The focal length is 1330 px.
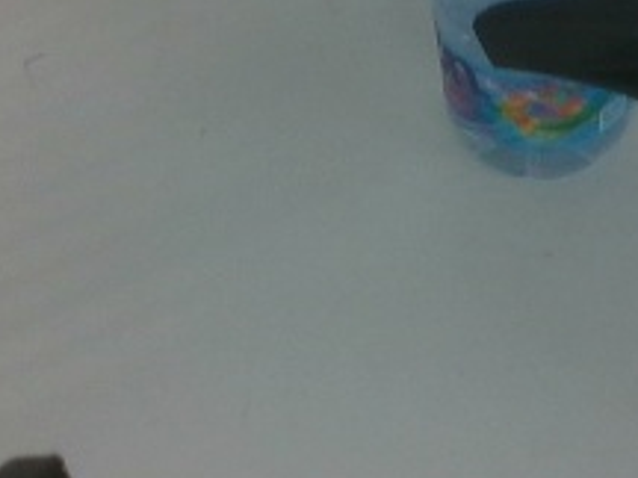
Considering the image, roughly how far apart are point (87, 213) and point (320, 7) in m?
0.120

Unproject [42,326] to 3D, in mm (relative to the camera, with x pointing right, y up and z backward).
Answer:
(-90, -28, -449)

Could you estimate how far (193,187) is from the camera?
47.3cm

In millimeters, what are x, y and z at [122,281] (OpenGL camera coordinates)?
(-65, -14, -455)

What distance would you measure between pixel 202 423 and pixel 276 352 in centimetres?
3.2

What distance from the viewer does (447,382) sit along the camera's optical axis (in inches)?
16.47

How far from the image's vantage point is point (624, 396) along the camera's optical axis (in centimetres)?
40.8

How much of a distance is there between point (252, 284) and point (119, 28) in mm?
130

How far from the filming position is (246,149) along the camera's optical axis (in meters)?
0.479

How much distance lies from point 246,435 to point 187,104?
0.136 metres

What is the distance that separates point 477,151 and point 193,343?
0.117 meters

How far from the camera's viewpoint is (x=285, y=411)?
1.380 ft

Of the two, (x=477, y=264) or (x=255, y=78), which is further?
(x=255, y=78)

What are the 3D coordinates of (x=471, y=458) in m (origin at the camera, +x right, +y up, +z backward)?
(0.046, -0.067, -0.404)

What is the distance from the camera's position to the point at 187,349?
43.7 centimetres

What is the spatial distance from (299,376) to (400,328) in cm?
3.6

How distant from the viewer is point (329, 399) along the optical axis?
1.380 feet

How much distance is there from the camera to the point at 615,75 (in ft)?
1.201

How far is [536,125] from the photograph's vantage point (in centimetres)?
42.6
